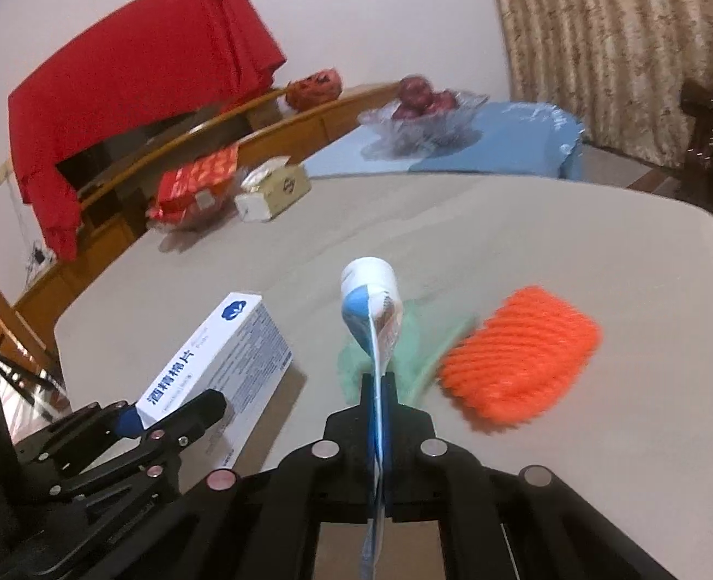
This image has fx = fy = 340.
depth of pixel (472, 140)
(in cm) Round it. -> 60
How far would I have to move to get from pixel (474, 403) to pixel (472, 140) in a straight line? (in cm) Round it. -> 58
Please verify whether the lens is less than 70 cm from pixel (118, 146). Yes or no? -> No
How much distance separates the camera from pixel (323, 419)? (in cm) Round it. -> 23
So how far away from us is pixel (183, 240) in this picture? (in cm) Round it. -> 65
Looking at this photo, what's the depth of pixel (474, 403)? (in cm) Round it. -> 18
